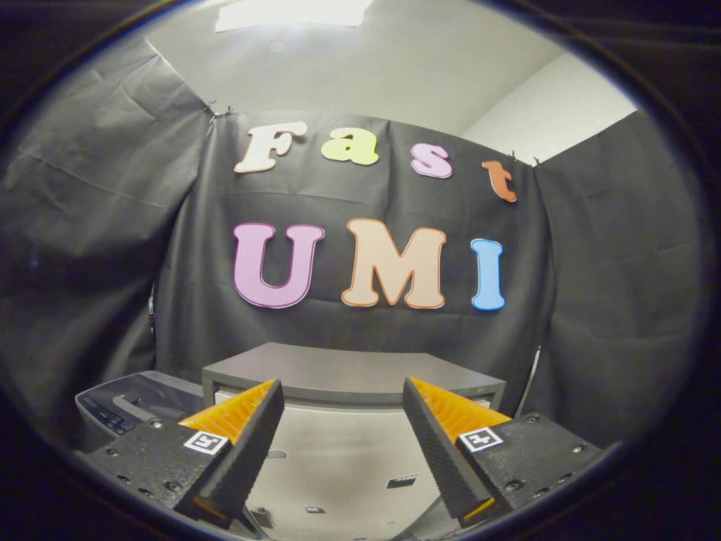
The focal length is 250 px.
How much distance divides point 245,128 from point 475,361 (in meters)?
1.327

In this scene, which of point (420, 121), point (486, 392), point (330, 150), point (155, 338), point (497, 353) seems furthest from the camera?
point (420, 121)

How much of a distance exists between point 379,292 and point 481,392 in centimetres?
47.7

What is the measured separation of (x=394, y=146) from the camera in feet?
2.814

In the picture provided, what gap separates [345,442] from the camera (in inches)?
8.05

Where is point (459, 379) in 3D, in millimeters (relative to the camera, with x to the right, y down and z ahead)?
(130, 159, 270)

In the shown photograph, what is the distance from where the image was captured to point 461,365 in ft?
2.240

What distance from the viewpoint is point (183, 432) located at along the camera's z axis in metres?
0.054

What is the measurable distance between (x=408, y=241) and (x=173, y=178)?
809 mm

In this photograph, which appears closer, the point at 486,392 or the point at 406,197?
the point at 486,392

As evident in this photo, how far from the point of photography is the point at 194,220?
0.651 metres

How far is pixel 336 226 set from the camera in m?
0.719

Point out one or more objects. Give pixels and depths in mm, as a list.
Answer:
- washing machine (350, 436): 207 mm

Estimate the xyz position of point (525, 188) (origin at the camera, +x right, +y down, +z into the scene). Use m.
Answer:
(0.781, -0.453, 0.910)

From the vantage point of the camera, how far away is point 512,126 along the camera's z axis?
49.59 inches

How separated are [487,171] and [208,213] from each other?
1130 mm

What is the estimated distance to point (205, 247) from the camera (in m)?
0.656
